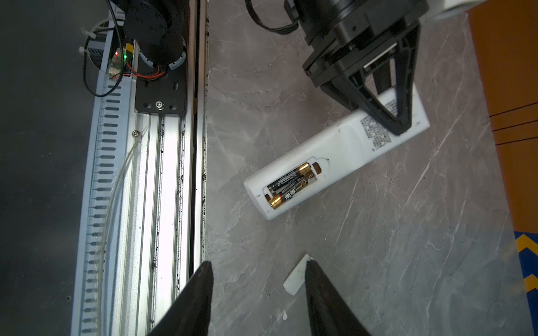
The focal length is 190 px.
Prompt: camera frame (x right, y down, z forward): where is the white remote control relative to the fingertip point, in inches?
Response: (3.1, -2.5, 3.3)

